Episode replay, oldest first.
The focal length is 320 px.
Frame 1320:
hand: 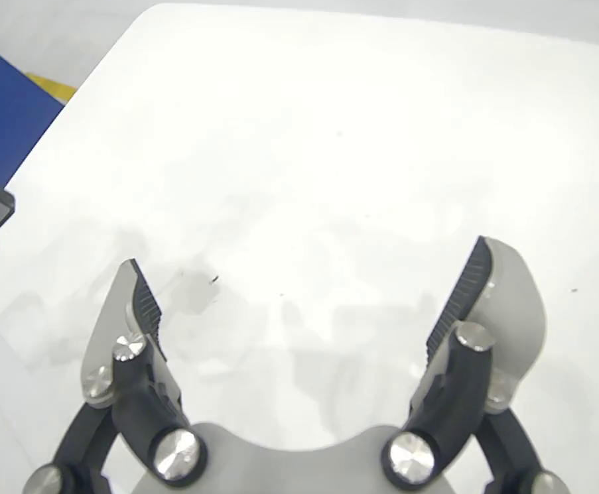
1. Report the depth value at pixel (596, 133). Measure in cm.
28.1 cm.
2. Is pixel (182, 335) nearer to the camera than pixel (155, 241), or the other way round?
Pixel (182, 335).
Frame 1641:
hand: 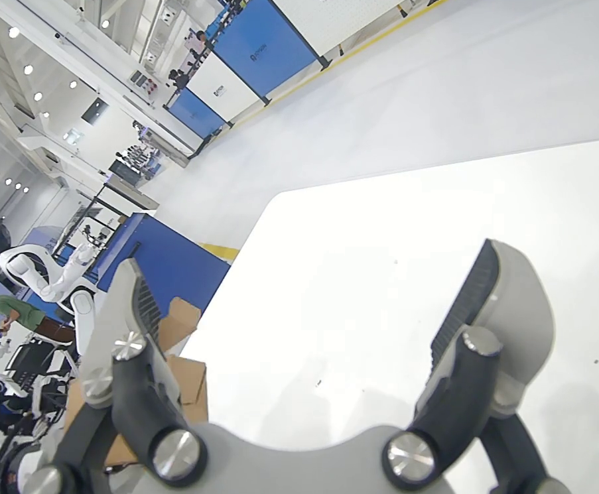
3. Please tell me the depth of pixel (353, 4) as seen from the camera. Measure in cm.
315.4 cm.
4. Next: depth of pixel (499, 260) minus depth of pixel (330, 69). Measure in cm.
-359.7 cm.
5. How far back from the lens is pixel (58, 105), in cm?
550.0 cm.
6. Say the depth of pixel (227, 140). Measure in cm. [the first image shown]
40.1 cm.
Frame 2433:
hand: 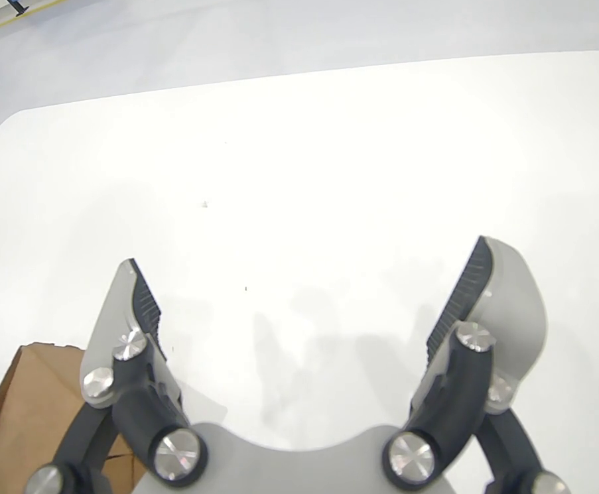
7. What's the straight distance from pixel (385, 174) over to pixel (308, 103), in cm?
13.0 cm.
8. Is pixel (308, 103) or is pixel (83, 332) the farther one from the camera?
Pixel (308, 103).
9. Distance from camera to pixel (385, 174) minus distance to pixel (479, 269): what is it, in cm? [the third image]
19.0 cm.
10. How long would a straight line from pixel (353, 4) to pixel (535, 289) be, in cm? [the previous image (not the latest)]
397.0 cm.
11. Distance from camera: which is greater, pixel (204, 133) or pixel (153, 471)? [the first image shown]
Pixel (204, 133).
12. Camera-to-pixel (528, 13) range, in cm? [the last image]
124.2 cm.
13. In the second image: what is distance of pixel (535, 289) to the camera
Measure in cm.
8.0 cm.
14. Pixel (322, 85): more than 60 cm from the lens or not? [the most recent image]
Nope.
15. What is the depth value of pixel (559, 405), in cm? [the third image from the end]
22.2 cm.
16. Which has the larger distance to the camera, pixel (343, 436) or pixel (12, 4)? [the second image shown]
Pixel (12, 4).
